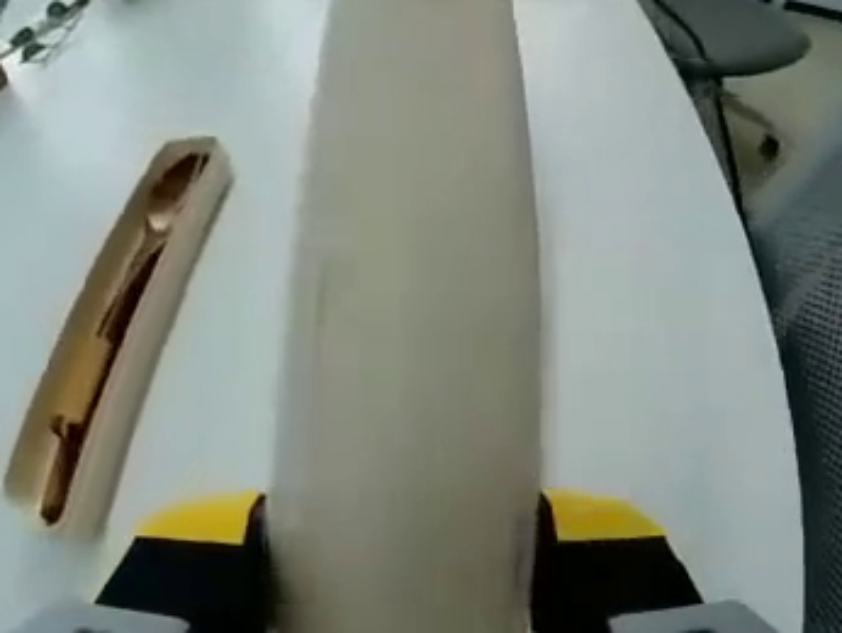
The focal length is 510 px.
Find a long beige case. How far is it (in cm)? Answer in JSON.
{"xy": [405, 466], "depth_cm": 8.8}
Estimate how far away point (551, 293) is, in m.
0.219
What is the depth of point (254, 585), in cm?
7.4
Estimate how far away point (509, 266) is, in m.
0.106
